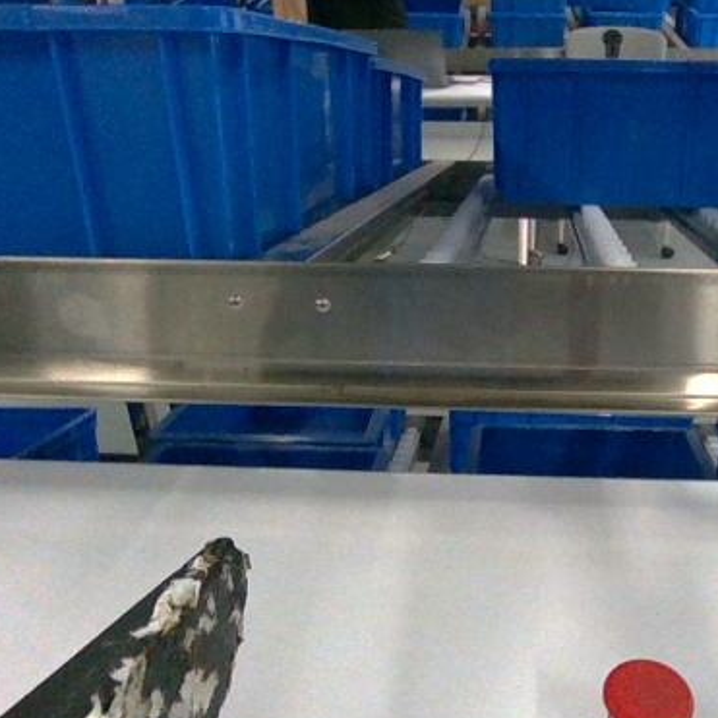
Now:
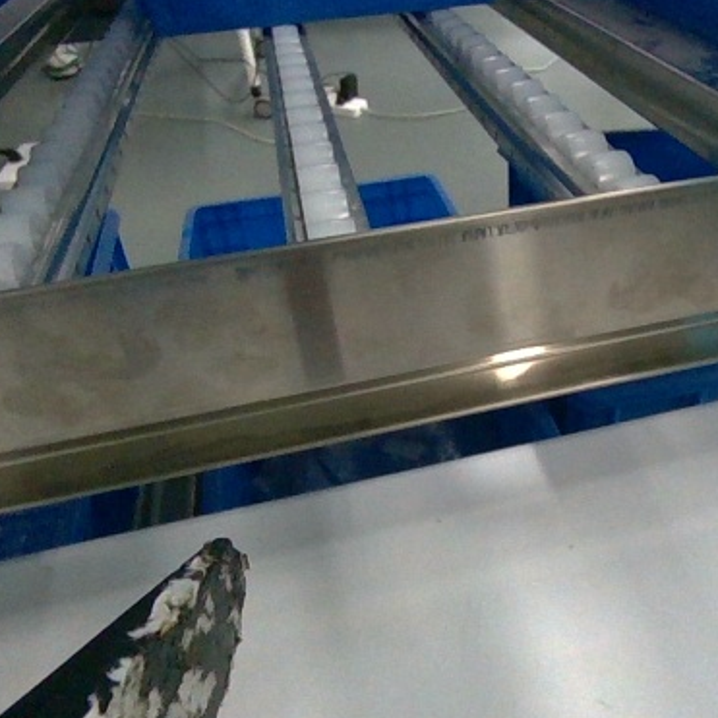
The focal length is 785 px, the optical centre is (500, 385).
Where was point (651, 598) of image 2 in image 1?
out of view
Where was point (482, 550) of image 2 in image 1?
[695, 532]
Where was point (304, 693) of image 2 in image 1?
[558, 582]
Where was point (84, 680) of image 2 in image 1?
on the gripper
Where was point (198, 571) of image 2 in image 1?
on the gripper
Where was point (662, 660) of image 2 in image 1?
out of view
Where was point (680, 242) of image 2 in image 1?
out of view
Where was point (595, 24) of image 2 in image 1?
out of view
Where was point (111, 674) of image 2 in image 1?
on the gripper
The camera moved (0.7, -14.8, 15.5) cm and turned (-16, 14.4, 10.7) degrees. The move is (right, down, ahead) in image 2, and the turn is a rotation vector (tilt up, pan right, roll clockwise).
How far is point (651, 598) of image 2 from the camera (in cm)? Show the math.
Same point in image 1: out of view, so can't triangulate
Depth by eye ~ 37.7 cm
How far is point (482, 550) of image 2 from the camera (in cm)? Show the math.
Same point in image 1: (695, 532)
Lens distortion: small
With the camera's turn undone = (695, 532) rotated by (16, -14.4, -10.7) degrees = (496, 291)
Disparity in y = 291 - 550 = -259 px
Pixels from centre = 291 - 385 = -94 px
Depth = (focal length * move down - pixels from centre * move ahead) / disparity = (785 * (-14.8) - (-94) * 15.5) / (-259) = (-11618 - (-1457)) / (-259) = -10161 / (-259) = 39.2 cm
